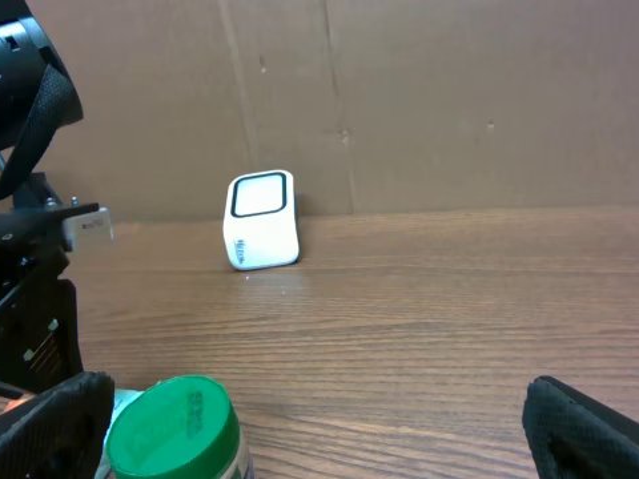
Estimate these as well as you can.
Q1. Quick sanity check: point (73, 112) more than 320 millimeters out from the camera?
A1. No.

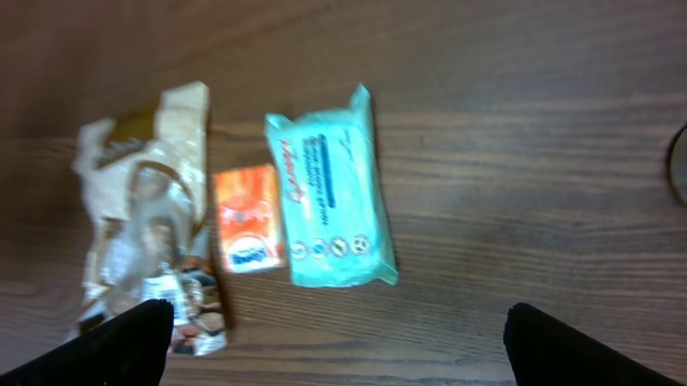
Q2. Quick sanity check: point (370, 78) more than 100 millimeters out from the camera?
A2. Yes.

